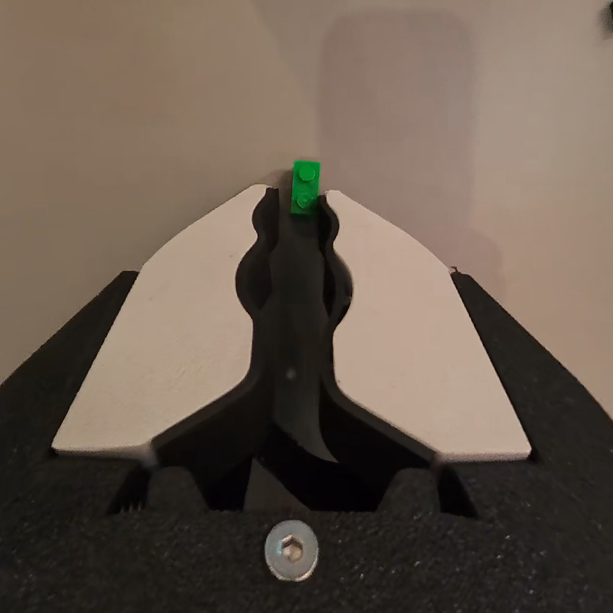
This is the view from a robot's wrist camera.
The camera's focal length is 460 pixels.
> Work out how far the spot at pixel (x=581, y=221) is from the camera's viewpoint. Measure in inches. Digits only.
5.8
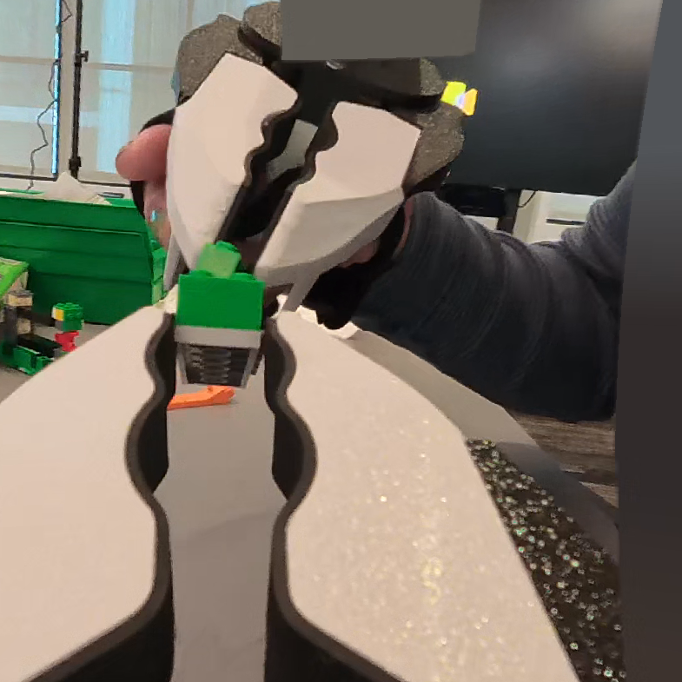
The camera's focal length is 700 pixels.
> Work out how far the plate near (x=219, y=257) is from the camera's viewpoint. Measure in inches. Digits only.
5.4
